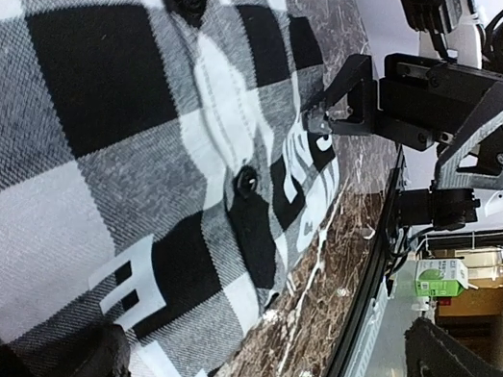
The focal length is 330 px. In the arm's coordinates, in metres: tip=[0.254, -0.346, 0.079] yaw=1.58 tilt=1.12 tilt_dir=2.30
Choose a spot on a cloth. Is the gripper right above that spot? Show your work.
Cloth: pixel (108, 21)
Going straight down, the gripper lands at: (139, 313)
Offset right in the picture ≈ -0.051 m
Offset up in the picture ≈ 0.093 m
Picture right, in the arm's axes = (cos(yaw), sin(yaw)) = (cos(1.58), sin(1.58)) = (-0.009, 1.000)
Picture up, in the arm's axes = (-sin(yaw), cos(yaw)) = (-1.000, -0.009)
Move = offset right × picture right + offset up × picture up = -0.051 × (-0.009, 1.000) + 0.093 × (-1.000, -0.009) = (-0.093, -0.052) m
Target = tip + move = (0.254, -0.346) + (-0.093, -0.052) = (0.161, -0.398) m
Length of the move = √((-0.093)² + (-0.052)²) = 0.107 m
Lined up (within 0.02 m)? 0.107 ≥ 0.02, so no
